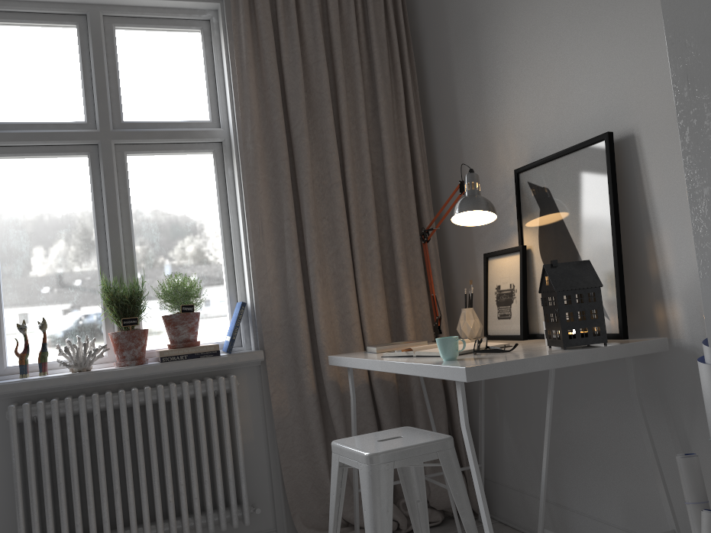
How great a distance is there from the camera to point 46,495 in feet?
7.95

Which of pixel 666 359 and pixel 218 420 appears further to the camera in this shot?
pixel 218 420

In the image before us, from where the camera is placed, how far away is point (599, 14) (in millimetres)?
2096

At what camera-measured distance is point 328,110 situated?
2942 mm

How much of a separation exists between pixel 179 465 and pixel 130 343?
1.67 ft

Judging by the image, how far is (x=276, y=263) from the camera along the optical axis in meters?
2.85

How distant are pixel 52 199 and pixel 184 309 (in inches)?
28.1

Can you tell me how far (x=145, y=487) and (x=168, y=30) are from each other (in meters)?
1.94

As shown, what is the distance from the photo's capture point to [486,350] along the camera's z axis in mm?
1974

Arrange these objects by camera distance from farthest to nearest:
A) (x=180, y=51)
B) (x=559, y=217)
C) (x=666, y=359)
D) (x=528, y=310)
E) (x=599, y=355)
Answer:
(x=180, y=51), (x=528, y=310), (x=559, y=217), (x=666, y=359), (x=599, y=355)

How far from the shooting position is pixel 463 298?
3000 millimetres

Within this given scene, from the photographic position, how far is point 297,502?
280 centimetres

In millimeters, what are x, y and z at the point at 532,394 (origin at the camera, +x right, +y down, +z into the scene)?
(671, 485, 2573)

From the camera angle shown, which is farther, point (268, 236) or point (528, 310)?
point (268, 236)

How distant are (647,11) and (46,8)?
229 cm

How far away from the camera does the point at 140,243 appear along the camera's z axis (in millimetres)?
2868

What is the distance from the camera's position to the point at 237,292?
295 centimetres

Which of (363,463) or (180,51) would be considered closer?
(363,463)

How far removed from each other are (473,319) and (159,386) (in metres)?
1.27

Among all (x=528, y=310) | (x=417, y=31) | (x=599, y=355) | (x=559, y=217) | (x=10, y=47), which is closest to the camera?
(x=599, y=355)

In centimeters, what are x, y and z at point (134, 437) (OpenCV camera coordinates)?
(-88, 68, 267)

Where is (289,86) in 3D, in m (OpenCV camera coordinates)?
(-0.28, -0.77, 2.90)

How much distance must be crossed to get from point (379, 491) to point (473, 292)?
120 cm
